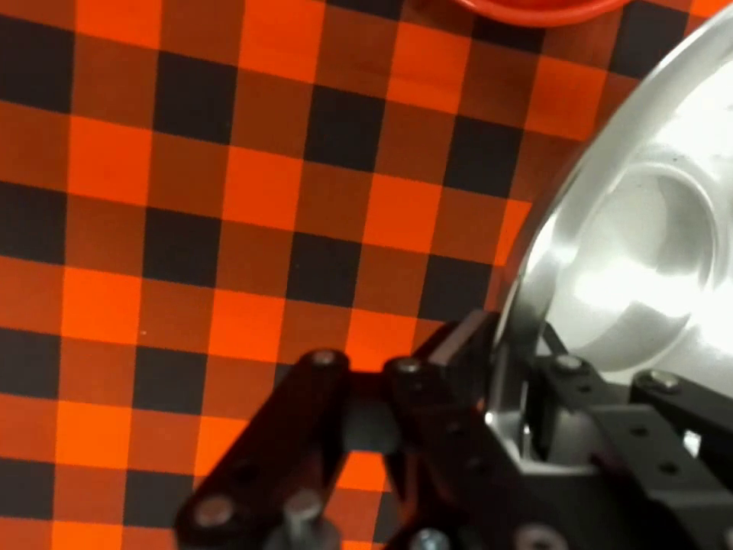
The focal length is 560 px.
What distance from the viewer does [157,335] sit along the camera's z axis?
1.082 feet

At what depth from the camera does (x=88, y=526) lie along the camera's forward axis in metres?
0.359

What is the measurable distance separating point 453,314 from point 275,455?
0.851ft

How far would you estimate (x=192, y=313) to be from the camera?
328 mm

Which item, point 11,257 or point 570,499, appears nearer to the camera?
point 570,499

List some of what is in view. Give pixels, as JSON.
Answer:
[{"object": "metal bowl", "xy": [660, 230]}]

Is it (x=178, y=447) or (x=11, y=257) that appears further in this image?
(x=178, y=447)

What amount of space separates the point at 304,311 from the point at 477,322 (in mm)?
195

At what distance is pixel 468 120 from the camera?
1.028ft

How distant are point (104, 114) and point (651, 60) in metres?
0.301

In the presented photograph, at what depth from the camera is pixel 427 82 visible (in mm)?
305

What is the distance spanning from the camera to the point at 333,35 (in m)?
0.294

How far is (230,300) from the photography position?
32.9cm

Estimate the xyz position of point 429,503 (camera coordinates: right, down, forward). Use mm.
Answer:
(10, 37, 90)

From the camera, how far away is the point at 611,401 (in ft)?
0.378

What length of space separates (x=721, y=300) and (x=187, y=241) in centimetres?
25.7

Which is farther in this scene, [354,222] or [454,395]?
[354,222]

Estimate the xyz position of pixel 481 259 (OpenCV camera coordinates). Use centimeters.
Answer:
(7.0, -1.0, 33.7)
